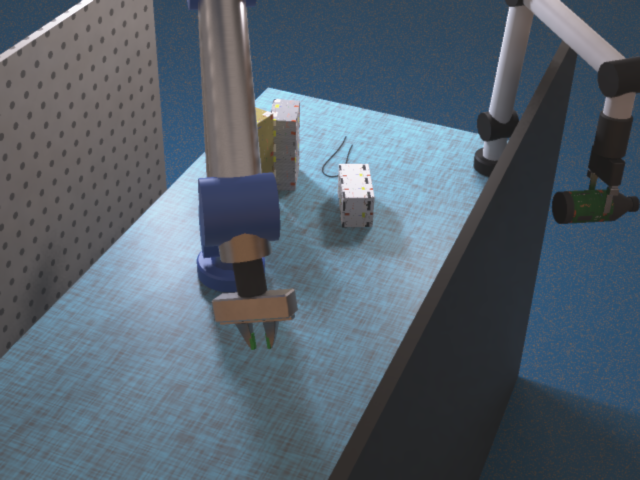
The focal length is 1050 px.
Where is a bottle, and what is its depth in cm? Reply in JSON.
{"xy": [590, 206], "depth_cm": 193.9}
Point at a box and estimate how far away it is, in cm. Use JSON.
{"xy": [286, 142], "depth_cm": 218.5}
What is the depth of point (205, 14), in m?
1.631
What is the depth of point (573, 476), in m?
2.563
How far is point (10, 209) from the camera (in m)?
2.291
